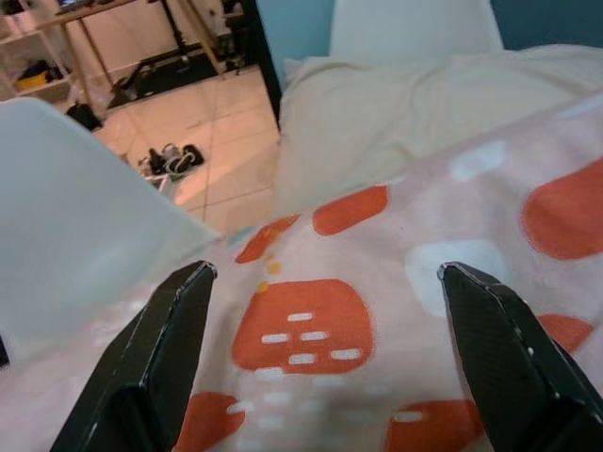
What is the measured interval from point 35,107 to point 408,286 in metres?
0.88

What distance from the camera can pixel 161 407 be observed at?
0.07 m

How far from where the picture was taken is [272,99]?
862 mm

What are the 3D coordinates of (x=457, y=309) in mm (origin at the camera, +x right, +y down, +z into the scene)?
(41, 23, 104)

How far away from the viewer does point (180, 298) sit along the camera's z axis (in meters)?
0.09

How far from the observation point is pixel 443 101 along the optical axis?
0.61 meters

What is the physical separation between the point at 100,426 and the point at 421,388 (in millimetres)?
83

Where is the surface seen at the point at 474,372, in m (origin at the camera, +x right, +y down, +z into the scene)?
(0.040, 0.035, 0.091)

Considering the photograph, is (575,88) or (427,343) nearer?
(427,343)

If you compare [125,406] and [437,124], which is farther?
[437,124]

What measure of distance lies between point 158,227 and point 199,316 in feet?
2.61

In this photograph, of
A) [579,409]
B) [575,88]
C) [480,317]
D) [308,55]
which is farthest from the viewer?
[308,55]

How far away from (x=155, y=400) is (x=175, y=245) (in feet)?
2.59

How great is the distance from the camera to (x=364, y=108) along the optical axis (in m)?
0.65

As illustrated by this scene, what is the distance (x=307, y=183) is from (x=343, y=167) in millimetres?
63

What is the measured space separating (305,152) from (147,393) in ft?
1.96

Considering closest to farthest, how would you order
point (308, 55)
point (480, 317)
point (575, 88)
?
point (480, 317) < point (575, 88) < point (308, 55)

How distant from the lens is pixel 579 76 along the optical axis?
589mm

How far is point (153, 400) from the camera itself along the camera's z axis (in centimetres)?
7.2

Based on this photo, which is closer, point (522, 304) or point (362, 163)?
point (522, 304)

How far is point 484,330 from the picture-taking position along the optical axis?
0.09 m

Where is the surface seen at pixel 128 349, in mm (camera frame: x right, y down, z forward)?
(-33, 23, 72)

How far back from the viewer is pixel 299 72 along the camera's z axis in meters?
0.77
